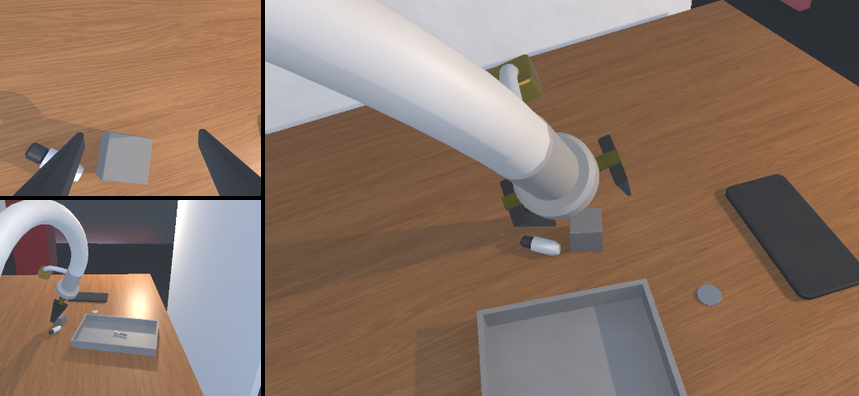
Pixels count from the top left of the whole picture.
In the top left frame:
Report the depth value at pixel (243,96). I need it in inches. Number only.
=> 9.7
Which is nearer in depth, pixel (175,153) or the block at (124,158)?
=> block at (124,158)
Depth order question: does pixel (86,174) come after pixel (217,106) going away from the camera? Yes or no?
=> no
How far does the block at (124,158) sit from pixel (243,96)? I need it in inches. Number only.
=> 6.5
Determine the distance from pixel (130,73) to pixel (175,153). I need it in inches. Number only.
=> 3.5
